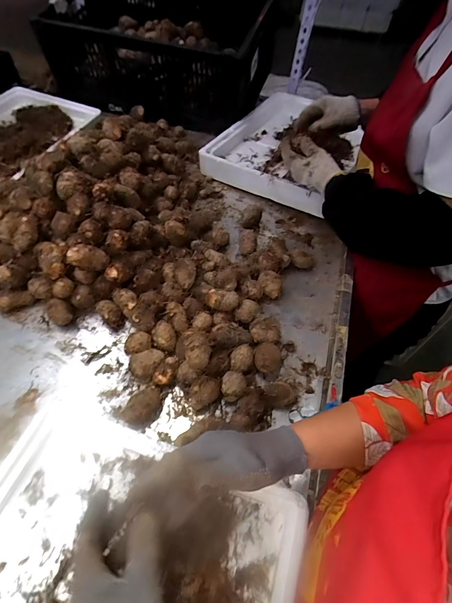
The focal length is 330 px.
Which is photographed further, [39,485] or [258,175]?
[258,175]

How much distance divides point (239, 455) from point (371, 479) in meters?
0.114

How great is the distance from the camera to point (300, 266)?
669mm

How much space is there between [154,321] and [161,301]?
0.050 meters

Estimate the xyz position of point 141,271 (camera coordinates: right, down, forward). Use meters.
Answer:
(-0.154, -0.056, 0.597)

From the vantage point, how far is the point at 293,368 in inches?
21.64

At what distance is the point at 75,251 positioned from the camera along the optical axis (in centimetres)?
54.4

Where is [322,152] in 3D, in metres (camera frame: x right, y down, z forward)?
(0.177, -0.272, 0.597)

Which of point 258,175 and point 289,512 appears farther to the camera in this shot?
point 258,175

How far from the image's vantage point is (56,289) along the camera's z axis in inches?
21.91

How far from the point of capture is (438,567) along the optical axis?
17.1 cm

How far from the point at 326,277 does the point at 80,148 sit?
532mm

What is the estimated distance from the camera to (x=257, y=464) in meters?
0.297

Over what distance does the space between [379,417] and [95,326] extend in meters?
0.472

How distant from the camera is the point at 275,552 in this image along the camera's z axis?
385 mm

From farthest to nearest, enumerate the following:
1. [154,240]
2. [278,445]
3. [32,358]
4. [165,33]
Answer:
1. [165,33]
2. [154,240]
3. [32,358]
4. [278,445]

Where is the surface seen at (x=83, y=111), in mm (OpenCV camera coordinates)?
(-401, -533, 917)

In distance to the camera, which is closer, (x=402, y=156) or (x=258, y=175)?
(x=402, y=156)

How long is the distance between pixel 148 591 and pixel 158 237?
0.541 metres

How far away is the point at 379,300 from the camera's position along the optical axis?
0.631 metres

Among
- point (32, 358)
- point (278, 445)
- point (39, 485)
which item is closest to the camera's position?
point (278, 445)

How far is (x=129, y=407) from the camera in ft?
1.570

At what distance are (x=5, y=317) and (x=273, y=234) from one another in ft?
1.820
